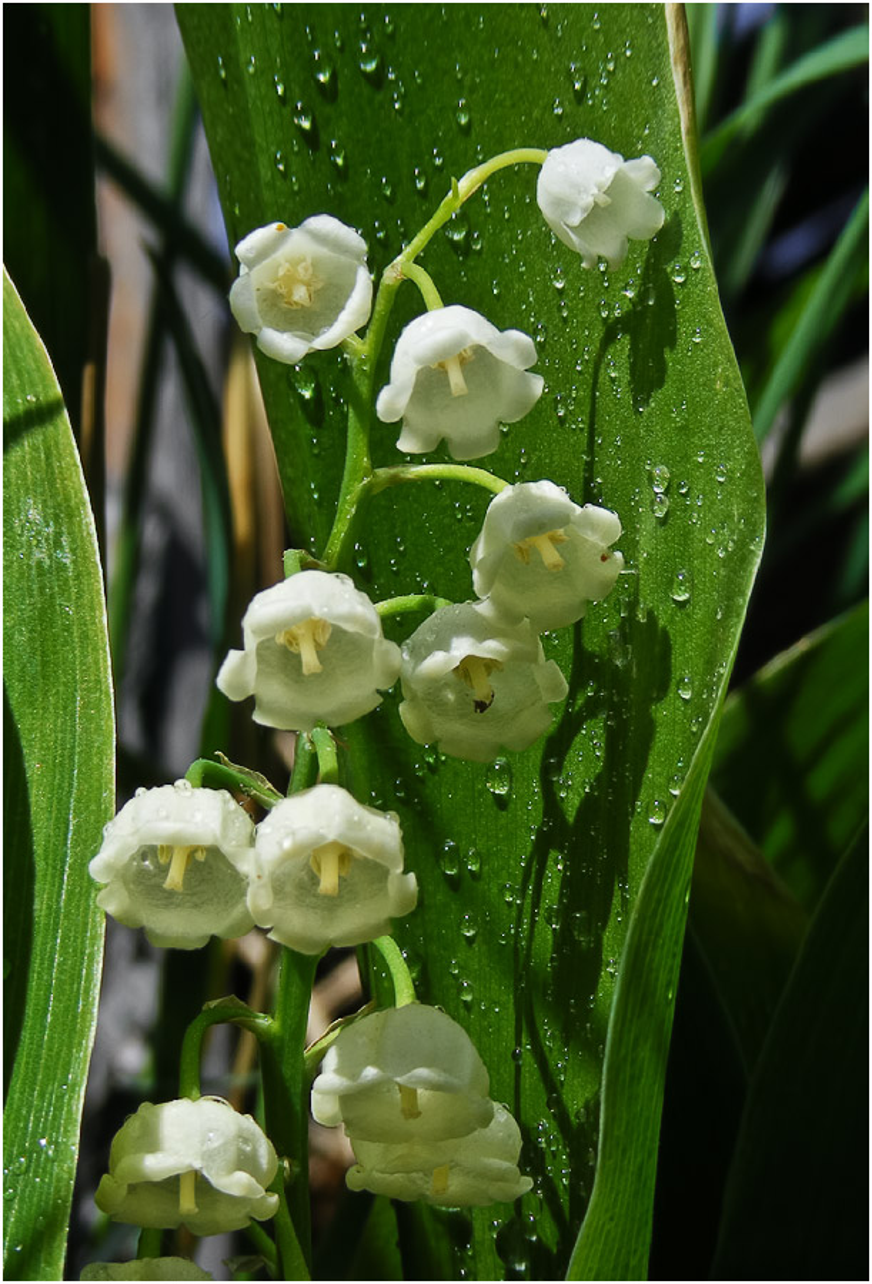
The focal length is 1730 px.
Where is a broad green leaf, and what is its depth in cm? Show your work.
Location: (605, 432)
Endpoints: (451, 13), (622, 1271)
Size in pixels = sqrt((622 - 451)^2 + (1271 - 13)^2) = 1270 px
Physical size: about 6.6 cm
Distance from the camera = focal length * physical size / size in pixels = 1730 * 6.6 / 1270 = 9.0 cm
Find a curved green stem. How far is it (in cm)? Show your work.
Location: (376, 341)
Endpoints: (321, 561), (493, 156)
Size in pixels = sqrt((493 - 321)^2 + (561 - 156)^2) = 440 px
Physical size: about 2.1 cm
Distance from the camera = focal length * physical size / size in pixels = 1730 * 2.1 / 440 = 8.3 cm
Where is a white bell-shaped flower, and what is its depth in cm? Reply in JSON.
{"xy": [403, 1079], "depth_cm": 7.6}
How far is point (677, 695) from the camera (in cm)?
8.3
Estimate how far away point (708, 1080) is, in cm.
11.5
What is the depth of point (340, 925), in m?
0.077
